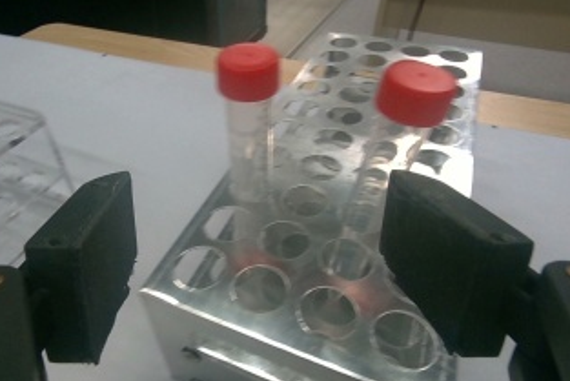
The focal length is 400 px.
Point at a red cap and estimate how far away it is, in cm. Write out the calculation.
Pixel: (248, 61)
Opposite edges: (217, 72), (277, 72)
Size in the image = 277 - 217 = 60 px
Real size ≈ 1.9 cm
Distance from the camera = focal length * real size / size in the image = 400 * 1.9 / 60 = 12.7 cm
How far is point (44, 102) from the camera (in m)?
0.38
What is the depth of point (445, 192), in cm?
8.8
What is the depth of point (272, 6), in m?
2.59
